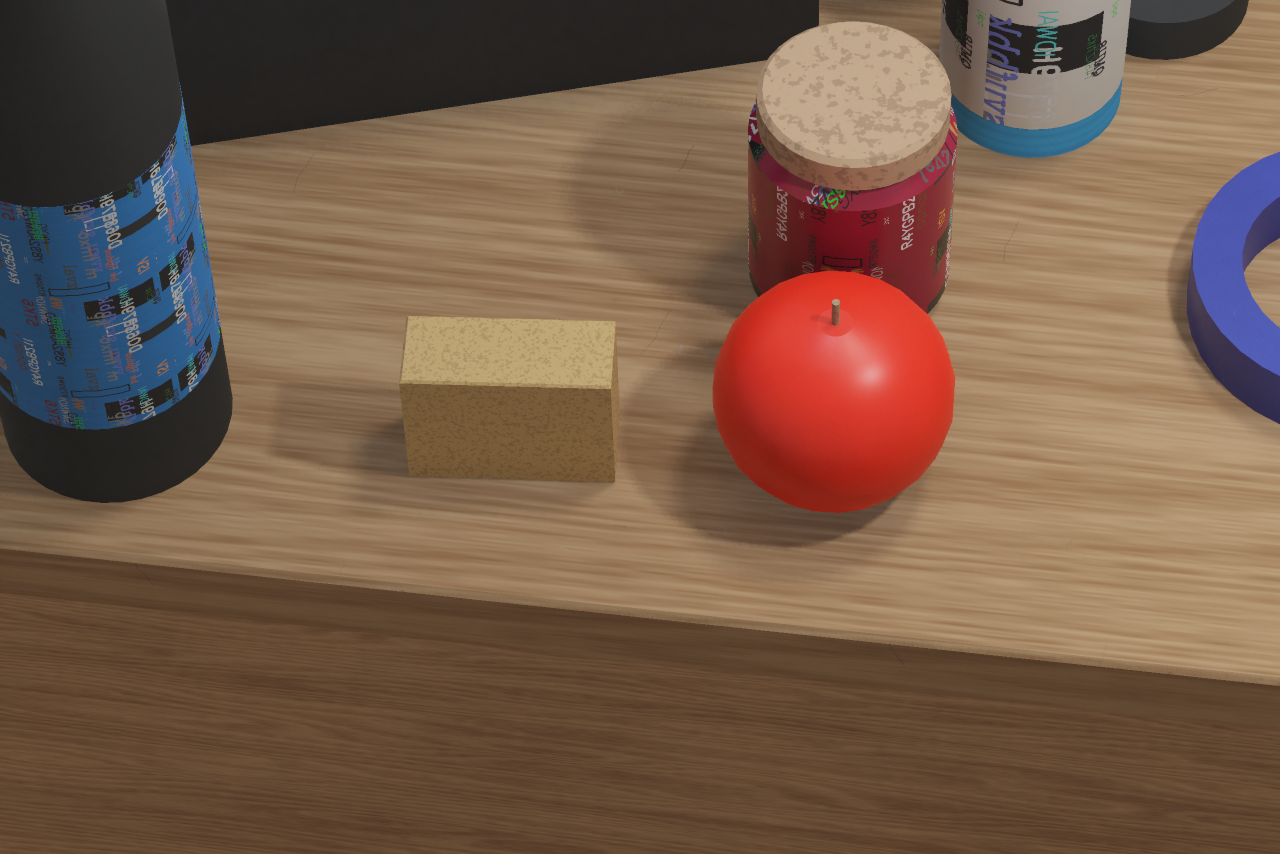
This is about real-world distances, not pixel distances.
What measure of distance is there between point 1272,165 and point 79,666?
1055 millimetres

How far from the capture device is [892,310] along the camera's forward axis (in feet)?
4.244

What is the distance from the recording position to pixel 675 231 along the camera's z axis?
1402 millimetres

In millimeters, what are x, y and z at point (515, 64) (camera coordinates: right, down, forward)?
(-43, -126, 1426)

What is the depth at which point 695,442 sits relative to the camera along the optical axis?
1.348 m

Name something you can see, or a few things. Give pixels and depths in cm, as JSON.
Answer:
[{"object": "jar", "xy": [852, 161], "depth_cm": 129.6}]

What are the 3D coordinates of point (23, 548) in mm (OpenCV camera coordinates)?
(-199, 39, 1331)

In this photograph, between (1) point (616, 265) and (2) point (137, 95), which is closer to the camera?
(2) point (137, 95)

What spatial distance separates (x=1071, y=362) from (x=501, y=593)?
0.682 feet

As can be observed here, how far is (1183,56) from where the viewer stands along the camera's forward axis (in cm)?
144.3

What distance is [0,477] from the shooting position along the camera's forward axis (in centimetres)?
134.6

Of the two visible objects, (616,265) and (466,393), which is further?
(616,265)

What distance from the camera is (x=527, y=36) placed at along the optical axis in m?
1.416

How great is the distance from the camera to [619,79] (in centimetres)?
144.2

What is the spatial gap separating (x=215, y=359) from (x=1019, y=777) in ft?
3.203

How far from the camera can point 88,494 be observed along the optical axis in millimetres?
1336

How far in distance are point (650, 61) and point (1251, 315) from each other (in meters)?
0.236
